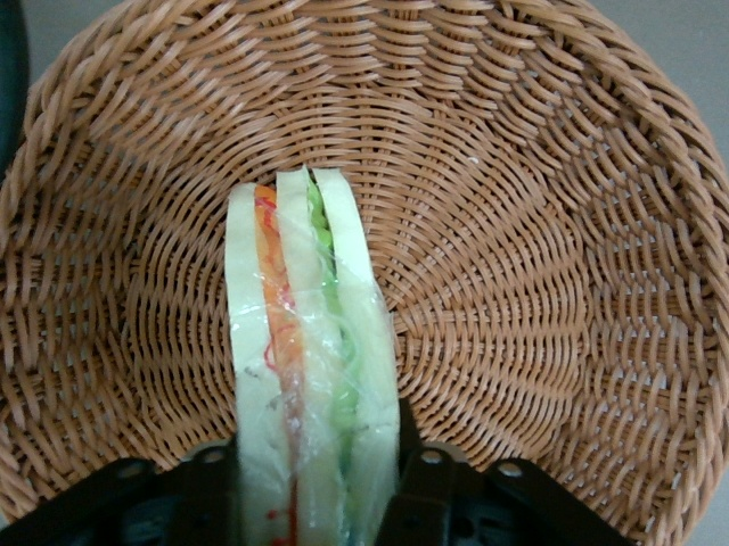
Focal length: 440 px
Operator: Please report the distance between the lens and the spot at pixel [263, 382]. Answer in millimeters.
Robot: Approx. 129 mm
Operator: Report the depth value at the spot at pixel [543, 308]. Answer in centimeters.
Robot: Approx. 19.8 cm
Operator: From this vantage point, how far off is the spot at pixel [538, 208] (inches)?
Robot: Approx. 7.8 in
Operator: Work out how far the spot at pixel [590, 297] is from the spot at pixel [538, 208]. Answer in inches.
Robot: Approx. 1.9 in
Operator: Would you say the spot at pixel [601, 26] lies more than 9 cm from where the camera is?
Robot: Yes
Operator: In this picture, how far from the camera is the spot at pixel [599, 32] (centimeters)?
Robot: Approx. 15.0 cm
